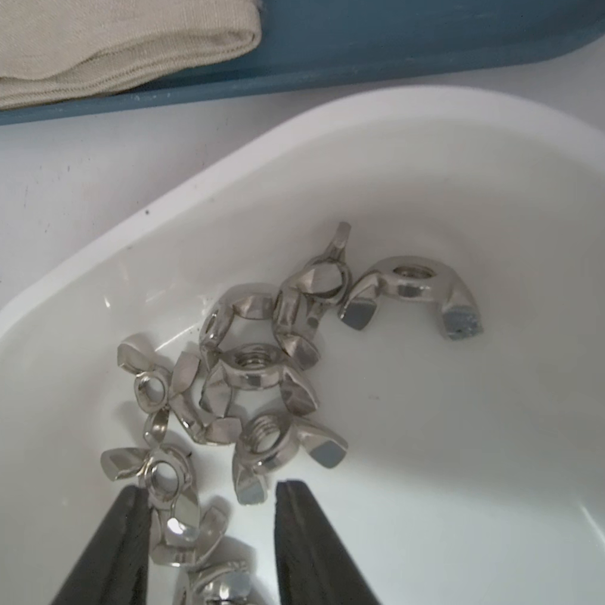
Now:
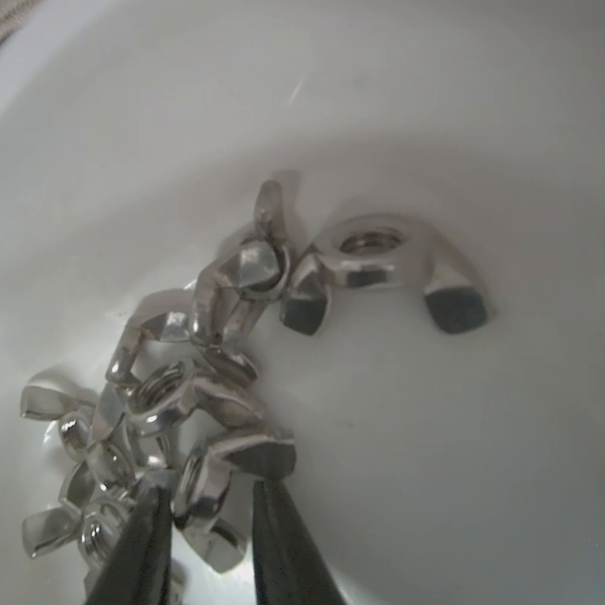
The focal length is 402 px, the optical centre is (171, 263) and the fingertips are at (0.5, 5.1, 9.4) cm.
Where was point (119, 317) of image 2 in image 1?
[207, 299]
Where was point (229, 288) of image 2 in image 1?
[303, 293]
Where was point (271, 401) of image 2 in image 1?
[322, 382]
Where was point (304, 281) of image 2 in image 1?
[362, 292]
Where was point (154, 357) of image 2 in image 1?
[234, 333]
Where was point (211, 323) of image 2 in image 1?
[292, 316]
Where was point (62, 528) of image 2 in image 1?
[132, 463]
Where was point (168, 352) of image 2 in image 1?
[242, 329]
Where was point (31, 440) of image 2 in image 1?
[108, 391]
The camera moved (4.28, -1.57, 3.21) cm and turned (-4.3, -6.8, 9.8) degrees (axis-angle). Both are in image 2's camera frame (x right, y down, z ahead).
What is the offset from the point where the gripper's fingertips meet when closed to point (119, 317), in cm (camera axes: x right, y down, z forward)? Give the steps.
Match in image 1: (207, 299)
Lens distortion: small
With the camera's turn undone = (207, 299) rotated by (4.3, 6.8, -9.8) degrees = (259, 258)
Disparity in x = 259 − 119 = 140 px
Pixels from centre = 259 − 171 = 88 px
Depth = (focal length × move right − pixels from centre × move ahead) / disparity = (402 × 4.28 − 88 × 3.21) / 140 = (1720.56 − 282.48) / 140 = 1438.08 / 140 = 10.3 cm
Right of the camera = (x − centre x) × depth / focal length = (119 − 171) × 10.3 / 402 = -1.3 cm
Down from the camera = (y − centre y) × depth / focal length = (317 − 263) × 10.3 / 402 = 1.4 cm
Offset = (right, down, depth) − fingertips = (-1.3, 1.4, 10.3) − (0.5, 5.1, 9.4) = (-1.8, -3.7, 0.9) cm
Between the fingers? no
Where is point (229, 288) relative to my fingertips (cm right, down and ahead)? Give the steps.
Match in image 1: (303, 293)
Lens distortion: small
With the camera's turn undone = (303, 293) rotated by (4.3, 6.8, -9.8) degrees = (359, 235)
Disparity in x = 359 − 229 = 130 px
Pixels from centre = 359 − 171 = 188 px
Depth = (focal length × move right − pixels from centre × move ahead) / disparity = (402 × 4.28 − 188 × 3.21) / 130 = (1720.56 − 603.48) / 130 = 1117.08 / 130 = 8.6 cm
Right of the camera = (x − centre x) × depth / focal length = (229 − 171) × 8.6 / 402 = 1.2 cm
Down from the camera = (y − centre y) × depth / focal length = (288 − 263) × 8.6 / 402 = 0.5 cm
Offset = (right, down, depth) − fingertips = (1.2, 0.5, 8.6) − (0.5, 5.1, 9.4) = (0.7, -4.6, -0.8) cm
Between the fingers? no
